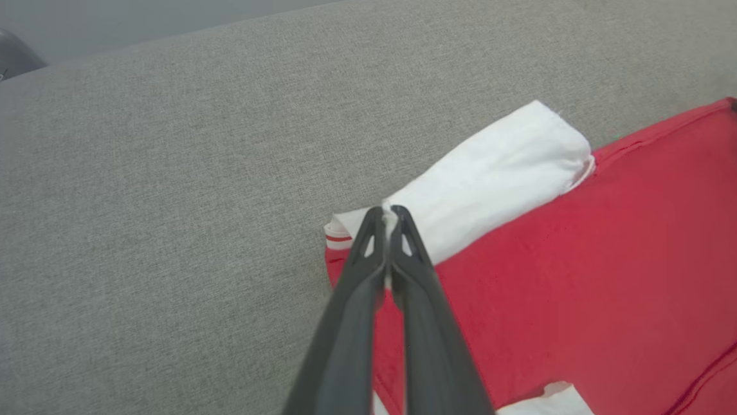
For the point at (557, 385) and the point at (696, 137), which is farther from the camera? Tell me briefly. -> I'd go with the point at (696, 137).
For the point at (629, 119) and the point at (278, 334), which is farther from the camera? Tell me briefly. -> I'd go with the point at (629, 119).
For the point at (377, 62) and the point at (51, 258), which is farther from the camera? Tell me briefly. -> I'd go with the point at (377, 62).
